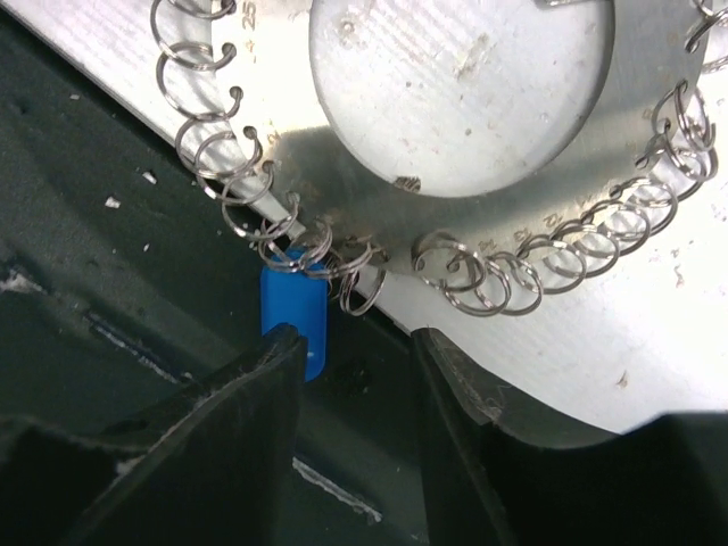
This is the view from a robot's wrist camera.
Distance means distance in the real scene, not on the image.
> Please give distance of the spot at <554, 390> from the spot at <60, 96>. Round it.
About 19 cm.
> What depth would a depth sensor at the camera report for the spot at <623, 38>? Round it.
About 14 cm.
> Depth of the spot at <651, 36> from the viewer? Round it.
About 14 cm.
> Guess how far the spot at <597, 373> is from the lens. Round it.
About 18 cm.
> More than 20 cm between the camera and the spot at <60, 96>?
No.
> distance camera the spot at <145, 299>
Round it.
About 16 cm.
